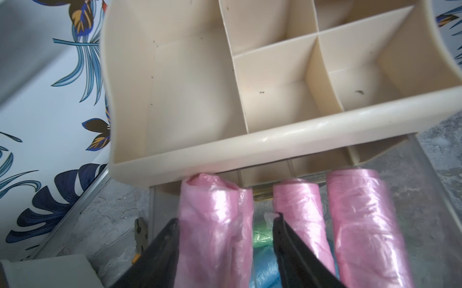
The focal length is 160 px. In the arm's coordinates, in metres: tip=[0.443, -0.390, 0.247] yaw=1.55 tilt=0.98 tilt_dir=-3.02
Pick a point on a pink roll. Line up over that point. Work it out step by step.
Pink roll: pixel (371, 254)
Spot straight below the gripper: (227, 227)
Gap right in the picture ≈ 0.089 m
Gap up in the picture ≈ -0.014 m
Picture right, in the arm's axes = (cos(yaw), sin(yaw)) = (cos(1.55), sin(1.55)) = (0.021, 1.000)
Picture up, in the arm's axes = (-sin(yaw), cos(yaw)) = (-1.000, 0.021)
Move = gap right × picture right + gap up × picture up = 0.089 × (0.021, 1.000) + (-0.014) × (-1.000, 0.021) = (0.016, 0.089) m
Goal = tip + move = (0.443, -0.390) + (0.016, 0.089) = (0.459, -0.301) m
Distance to move = √(0.016² + 0.089²) = 0.090 m
Lined up before moving (within 0.02 m)? 0.090 ≥ 0.02, so no
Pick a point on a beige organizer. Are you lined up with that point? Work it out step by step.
Beige organizer: pixel (267, 81)
Spot straight below the gripper: (227, 227)
Gap right in the picture ≈ 0.033 m
Gap up in the picture ≈ 0.092 m
Picture right, in the arm's axes = (cos(yaw), sin(yaw)) = (cos(1.55), sin(1.55)) = (0.021, 1.000)
Picture up, in the arm's axes = (-sin(yaw), cos(yaw)) = (-1.000, 0.021)
Move = gap right × picture right + gap up × picture up = 0.033 × (0.021, 1.000) + 0.092 × (-1.000, 0.021) = (-0.091, 0.035) m
Goal = tip + move = (0.443, -0.390) + (-0.091, 0.035) = (0.352, -0.355) m
Distance to move = √((-0.091)² + 0.035²) = 0.097 m
Lined up (within 0.02 m)? 0.097 ≥ 0.02, so no
